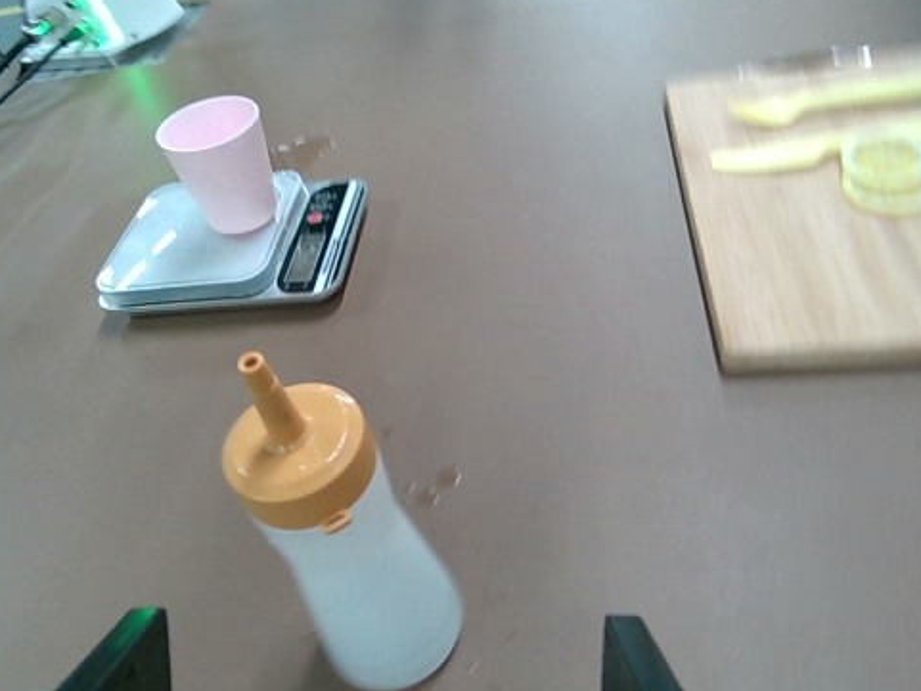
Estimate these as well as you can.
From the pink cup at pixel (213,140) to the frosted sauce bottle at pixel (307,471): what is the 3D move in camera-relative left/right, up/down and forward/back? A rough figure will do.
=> right: 13 cm, then down: 20 cm, then back: 31 cm
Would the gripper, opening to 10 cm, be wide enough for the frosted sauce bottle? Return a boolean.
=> true
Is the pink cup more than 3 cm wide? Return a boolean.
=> true
